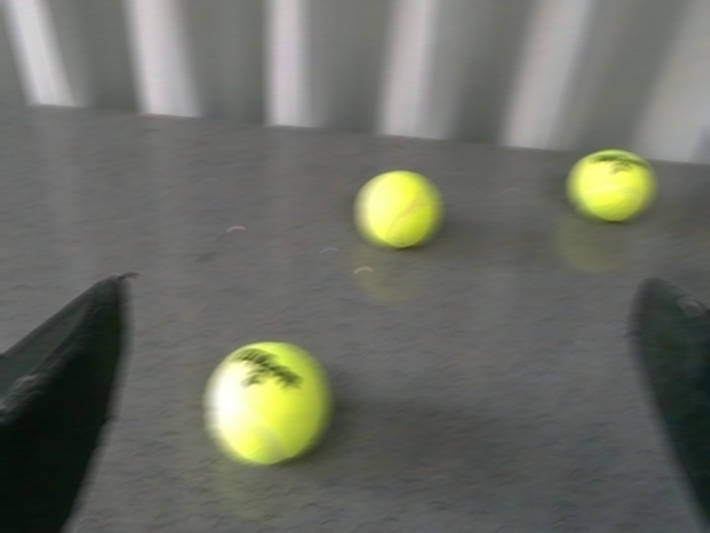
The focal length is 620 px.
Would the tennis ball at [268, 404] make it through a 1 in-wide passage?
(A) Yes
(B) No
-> (B)
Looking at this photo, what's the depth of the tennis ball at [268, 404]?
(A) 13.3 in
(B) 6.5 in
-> (A)
